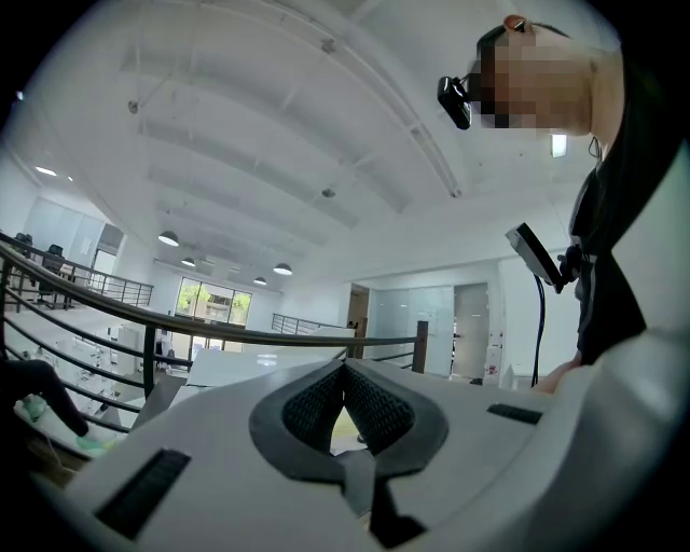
<question>how far away is the spot at [451, 176] from the camera in this shot</question>
<answer>It's 2.10 metres away.</answer>
<question>Checking: how far is the spot at [275, 275] from my camera right now?</question>
<answer>6.57 metres from the camera.</answer>
<question>Camera distance of the spot at [329, 240]?</question>
<answer>The depth is 5.07 metres.</answer>
<question>How far is the spot at [475, 221] from me, looking through this camera?</question>
<answer>Around 2.25 metres.</answer>
<question>How far back from the lens is the spot at [437, 230]?</question>
<answer>Close to 2.73 metres.</answer>
